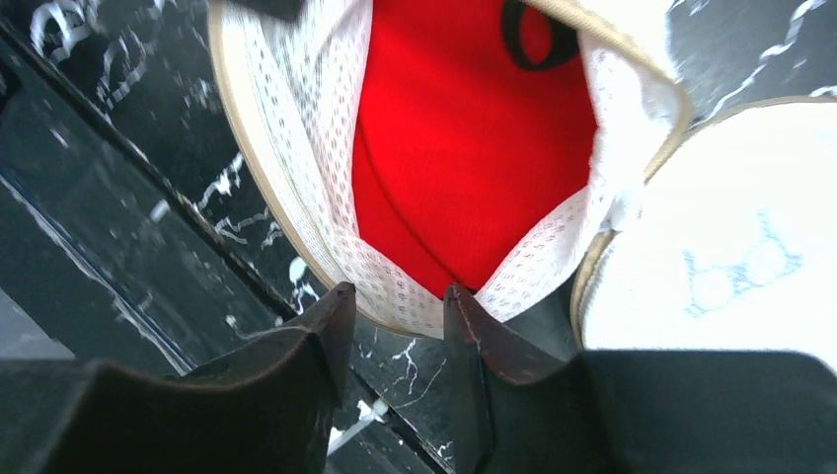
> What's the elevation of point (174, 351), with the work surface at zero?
0.000 meters
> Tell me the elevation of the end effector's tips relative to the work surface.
0.083 meters
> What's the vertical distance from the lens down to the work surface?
0.227 meters
